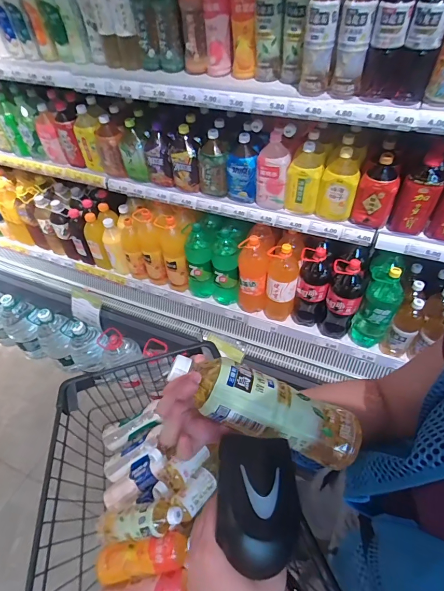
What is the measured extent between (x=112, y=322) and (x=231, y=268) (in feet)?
1.86

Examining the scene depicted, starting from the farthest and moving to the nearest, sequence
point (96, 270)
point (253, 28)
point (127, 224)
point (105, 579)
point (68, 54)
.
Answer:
point (96, 270)
point (127, 224)
point (68, 54)
point (253, 28)
point (105, 579)

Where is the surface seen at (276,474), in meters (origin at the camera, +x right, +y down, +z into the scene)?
(0.046, 0.152, 0.287)

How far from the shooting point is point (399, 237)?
35.46 inches

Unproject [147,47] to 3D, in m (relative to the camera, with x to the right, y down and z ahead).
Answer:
(-0.198, -0.661, 0.902)

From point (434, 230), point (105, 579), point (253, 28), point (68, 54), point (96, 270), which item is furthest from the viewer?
point (96, 270)

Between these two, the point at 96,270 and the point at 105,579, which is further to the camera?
the point at 96,270

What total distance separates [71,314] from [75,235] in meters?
0.35

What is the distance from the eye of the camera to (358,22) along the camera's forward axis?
620 millimetres

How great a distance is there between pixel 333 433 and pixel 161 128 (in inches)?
41.55

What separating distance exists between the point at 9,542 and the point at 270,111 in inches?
63.42

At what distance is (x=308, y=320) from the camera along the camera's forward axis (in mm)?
1202

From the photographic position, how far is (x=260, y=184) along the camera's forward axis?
3.212ft

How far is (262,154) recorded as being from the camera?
0.91 m

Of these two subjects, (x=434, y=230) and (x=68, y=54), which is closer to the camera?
(x=434, y=230)

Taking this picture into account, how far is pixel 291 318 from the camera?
47.88 inches

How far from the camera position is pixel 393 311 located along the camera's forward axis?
967mm

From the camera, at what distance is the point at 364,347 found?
1132 mm

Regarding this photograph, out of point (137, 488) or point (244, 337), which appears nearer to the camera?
point (137, 488)

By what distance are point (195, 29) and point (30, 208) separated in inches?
39.39

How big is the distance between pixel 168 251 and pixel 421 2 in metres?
0.91

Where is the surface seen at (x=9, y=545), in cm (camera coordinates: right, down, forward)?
(-74.5, 87.5, 118.6)

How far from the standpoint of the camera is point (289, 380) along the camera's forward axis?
1.15 m
